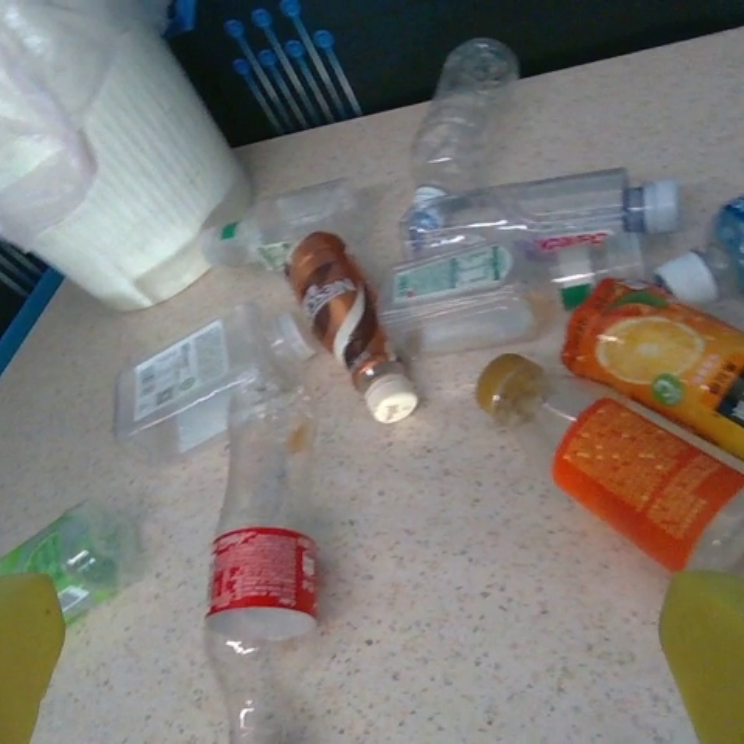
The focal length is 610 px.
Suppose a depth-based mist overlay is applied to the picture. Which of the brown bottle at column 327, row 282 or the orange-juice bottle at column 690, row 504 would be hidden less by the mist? The orange-juice bottle.
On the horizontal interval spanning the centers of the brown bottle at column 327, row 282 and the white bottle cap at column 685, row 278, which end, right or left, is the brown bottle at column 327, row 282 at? Left.
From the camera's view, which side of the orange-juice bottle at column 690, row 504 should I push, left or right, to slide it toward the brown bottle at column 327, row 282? Right.
